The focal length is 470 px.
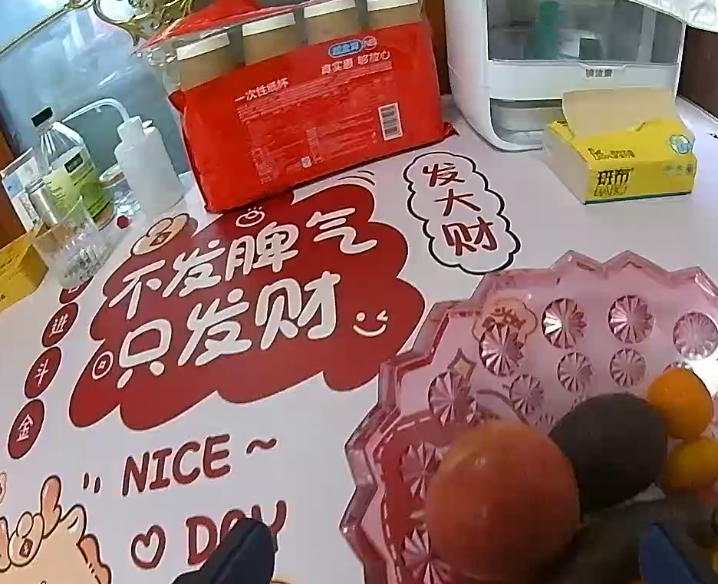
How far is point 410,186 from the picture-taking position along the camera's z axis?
0.477 metres

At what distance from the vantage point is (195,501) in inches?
10.55

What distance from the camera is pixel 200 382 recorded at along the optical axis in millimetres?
340

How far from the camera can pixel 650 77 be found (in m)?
0.411

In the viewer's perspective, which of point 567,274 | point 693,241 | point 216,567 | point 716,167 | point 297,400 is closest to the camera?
point 216,567

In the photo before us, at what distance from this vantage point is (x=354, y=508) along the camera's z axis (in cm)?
17.5

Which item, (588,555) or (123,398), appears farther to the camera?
(123,398)

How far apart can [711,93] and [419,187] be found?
287.7 cm

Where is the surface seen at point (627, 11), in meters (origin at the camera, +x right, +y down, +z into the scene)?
(0.256, -0.321, 0.383)

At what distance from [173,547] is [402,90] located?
47.0cm

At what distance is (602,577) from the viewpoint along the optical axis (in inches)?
5.27

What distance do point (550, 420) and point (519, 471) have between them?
102 millimetres

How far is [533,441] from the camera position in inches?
6.41

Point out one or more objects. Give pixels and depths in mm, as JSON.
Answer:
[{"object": "pink scalloped plastic tray", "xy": [615, 319], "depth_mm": 249}, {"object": "dark avocado", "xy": [611, 450], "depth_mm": 184}, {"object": "yellow tissue box", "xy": [623, 158], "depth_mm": 376}, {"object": "white appliance", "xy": [577, 28], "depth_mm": 398}, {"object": "red-orange round fruit", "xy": [500, 499], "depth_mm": 150}]

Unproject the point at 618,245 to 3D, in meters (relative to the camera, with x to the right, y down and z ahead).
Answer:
(0.216, -0.049, 0.359)

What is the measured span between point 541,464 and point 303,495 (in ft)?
0.504

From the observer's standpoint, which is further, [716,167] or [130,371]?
[716,167]

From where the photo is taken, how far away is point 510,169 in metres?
0.473
